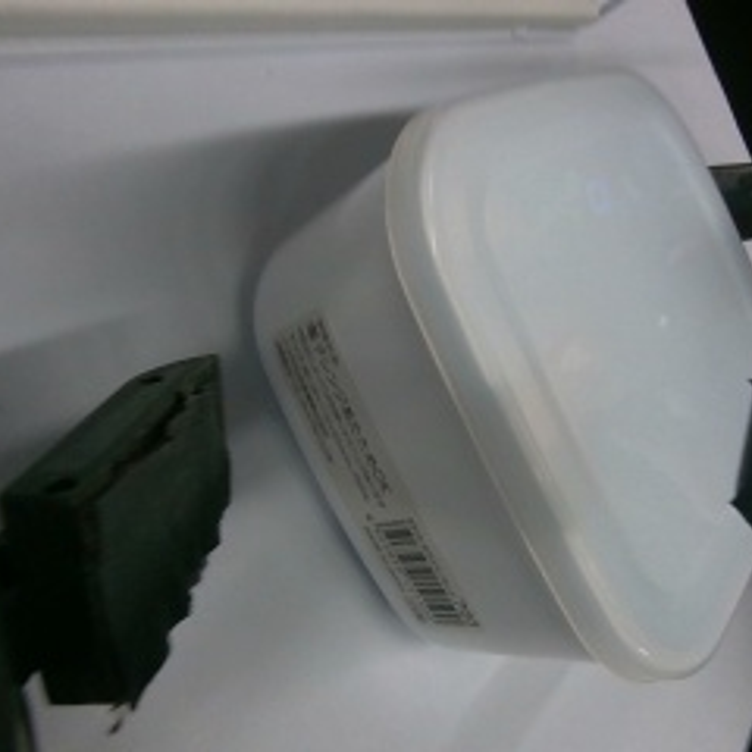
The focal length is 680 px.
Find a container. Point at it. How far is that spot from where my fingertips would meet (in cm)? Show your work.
Where the fingertips would meet: pixel (481, 421), depth ≈ 11.4 cm
Container: pixel (574, 349), depth ≈ 12.1 cm
Ahead = object depth − fingertip depth = 12.1 − 11.4 = 0.7 cm
Right of the fingertips ≈ 1.7 cm
Down from the fingertips ≈ -1.2 cm
Straight-line distance = √(ahead² + right² + down²) = √(0.7² + 1.7² + (-1.2)²) = 2.2 cm
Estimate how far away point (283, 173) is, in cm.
17.0
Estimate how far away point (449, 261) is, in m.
0.104
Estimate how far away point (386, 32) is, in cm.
20.9
